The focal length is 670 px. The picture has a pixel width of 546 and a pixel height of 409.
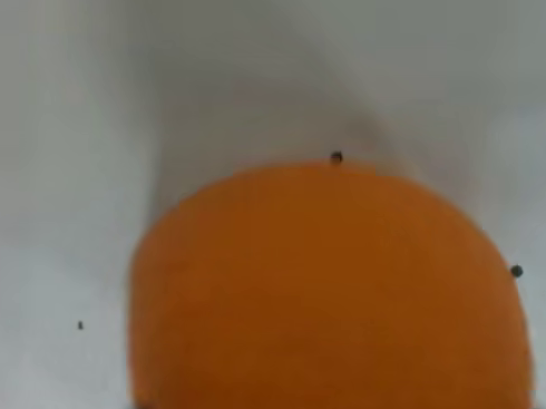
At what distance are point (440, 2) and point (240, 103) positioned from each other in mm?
39

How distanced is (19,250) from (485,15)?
9.9 centimetres

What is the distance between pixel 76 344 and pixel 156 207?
0.037 meters

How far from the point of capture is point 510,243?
0.128m

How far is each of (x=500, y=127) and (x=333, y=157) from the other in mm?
31

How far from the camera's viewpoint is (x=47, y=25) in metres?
0.123

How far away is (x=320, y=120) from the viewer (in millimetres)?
124

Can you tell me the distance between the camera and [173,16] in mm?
120

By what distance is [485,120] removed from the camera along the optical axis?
0.398 feet

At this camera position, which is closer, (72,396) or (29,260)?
(72,396)

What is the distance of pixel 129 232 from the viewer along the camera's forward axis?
0.440ft

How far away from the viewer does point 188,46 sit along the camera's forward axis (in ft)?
0.398

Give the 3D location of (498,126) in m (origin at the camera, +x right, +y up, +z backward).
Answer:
(0.041, 0.014, -0.121)

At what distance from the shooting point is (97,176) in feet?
0.429

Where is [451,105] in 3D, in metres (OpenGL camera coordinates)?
(0.032, 0.018, -0.121)

